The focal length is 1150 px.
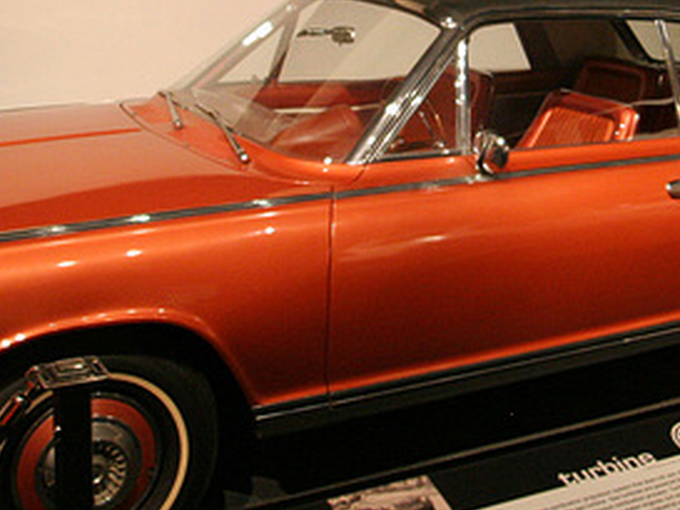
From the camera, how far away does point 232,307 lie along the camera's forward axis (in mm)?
2694

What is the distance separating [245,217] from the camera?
273 centimetres

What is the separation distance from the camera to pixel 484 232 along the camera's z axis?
2.95 meters

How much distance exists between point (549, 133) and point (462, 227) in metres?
0.86

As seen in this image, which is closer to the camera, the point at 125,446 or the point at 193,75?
the point at 125,446

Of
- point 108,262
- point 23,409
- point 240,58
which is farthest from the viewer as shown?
point 240,58

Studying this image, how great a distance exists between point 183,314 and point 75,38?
2.67m

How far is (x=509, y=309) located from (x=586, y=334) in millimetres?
303

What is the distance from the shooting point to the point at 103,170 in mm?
2961

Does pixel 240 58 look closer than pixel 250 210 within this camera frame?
No

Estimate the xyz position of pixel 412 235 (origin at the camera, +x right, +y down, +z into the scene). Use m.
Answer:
(0.18, -0.05, 2.86)

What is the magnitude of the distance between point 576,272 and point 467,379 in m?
0.42

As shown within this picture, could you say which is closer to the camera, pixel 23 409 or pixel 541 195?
pixel 23 409

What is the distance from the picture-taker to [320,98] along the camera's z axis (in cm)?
346

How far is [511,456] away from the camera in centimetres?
208

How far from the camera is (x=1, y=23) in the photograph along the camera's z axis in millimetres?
4829

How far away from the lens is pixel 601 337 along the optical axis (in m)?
3.24

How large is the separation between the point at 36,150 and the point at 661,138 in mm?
1785

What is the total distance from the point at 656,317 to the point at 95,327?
164cm

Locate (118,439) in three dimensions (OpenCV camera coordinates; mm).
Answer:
(-527, 438, 2714)

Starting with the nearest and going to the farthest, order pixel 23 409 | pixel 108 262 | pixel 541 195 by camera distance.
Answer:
pixel 23 409 → pixel 108 262 → pixel 541 195

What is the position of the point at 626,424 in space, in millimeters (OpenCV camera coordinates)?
(554, 328, 2208)

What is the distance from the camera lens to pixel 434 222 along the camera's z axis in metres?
2.90
